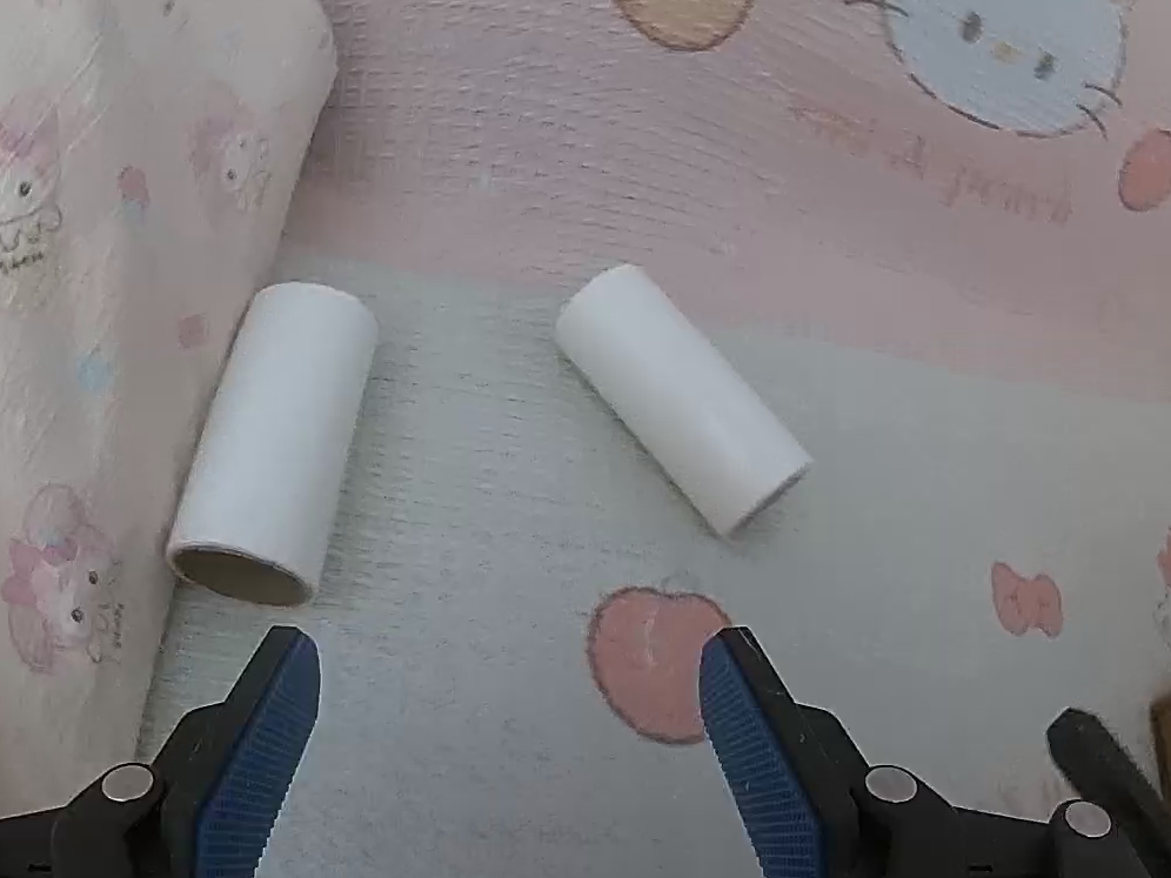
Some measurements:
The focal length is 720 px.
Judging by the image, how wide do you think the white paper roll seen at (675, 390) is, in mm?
Approximately 44 mm
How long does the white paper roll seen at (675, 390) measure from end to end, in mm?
Approximately 106 mm
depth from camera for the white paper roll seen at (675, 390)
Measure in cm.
Approximately 25.6 cm
